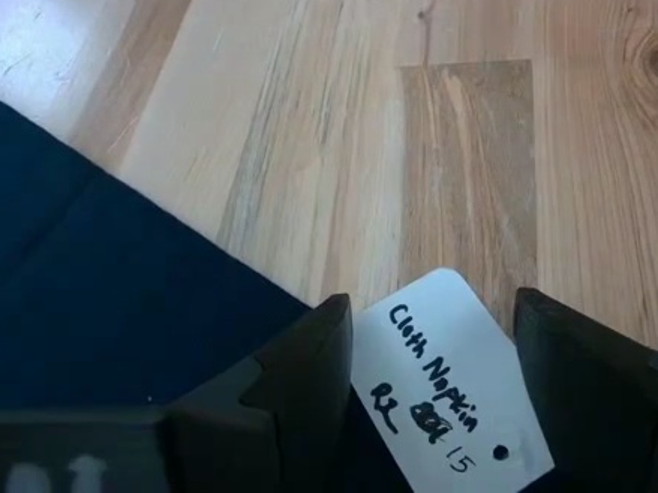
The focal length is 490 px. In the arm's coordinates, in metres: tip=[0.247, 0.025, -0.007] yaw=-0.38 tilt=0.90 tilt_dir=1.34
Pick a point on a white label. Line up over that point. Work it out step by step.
White label: pixel (442, 381)
Going straight down, the gripper lands at: (432, 317)
Error right in the picture ≈ 0.001 m
Error up in the picture ≈ -0.014 m
Picture right, in the arm's axes = (cos(yaw), sin(yaw)) = (cos(-0.38), sin(-0.38)) = (0.929, -0.371)
Picture up, in the arm's axes = (-sin(yaw), cos(yaw)) = (0.371, 0.929)
Move = error right × picture right + error up × picture up = 0.001 × (0.929, -0.371) + (-0.014) × (0.371, 0.929) = (-0.004, -0.013) m
New position = tip + move = (0.247, 0.025) + (-0.004, -0.013) = (0.243, 0.012) m
Length of the move = √((-0.004)² + (-0.013)²) = 0.014 m
Lined up before moving (within 0.02 m)? 0.014 < 0.02, so yes
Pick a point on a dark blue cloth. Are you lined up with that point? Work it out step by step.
Dark blue cloth: pixel (36, 268)
Going straight down, the gripper lands at: (432, 317)
Error right in the picture ≈ -0.120 m
Error up in the picture ≈ 0.025 m
Picture right, in the arm's axes = (cos(yaw), sin(yaw)) = (cos(-0.38), sin(-0.38)) = (0.929, -0.371)
Picture up, in the arm's axes = (-sin(yaw), cos(yaw)) = (0.371, 0.929)
Move = error right × picture right + error up × picture up = -0.120 × (0.929, -0.371) + 0.025 × (0.371, 0.929) = (-0.102, 0.068) m
New position = tip + move = (0.247, 0.025) + (-0.102, 0.068) = (0.145, 0.093) m
Length of the move = √((-0.102)² + 0.068²) = 0.123 m
Lined up (within 0.02 m)? 0.123 ≥ 0.02, so no
